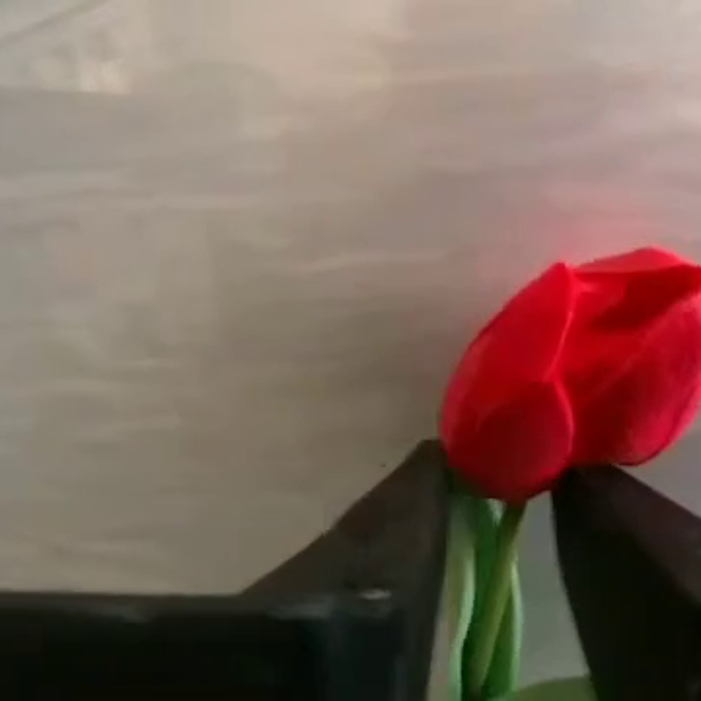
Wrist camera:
How long is the red flower please?
A) 0.040 m
B) 0.025 m
A)
Planning a pinch grasp on the red flower: how wide is it?
A) 0.046 m
B) 0.075 m
C) 0.028 m
C)
Find the depth of the red flower.
A) 0.132 m
B) 0.079 m
C) 0.218 m
D) 0.048 m
B)
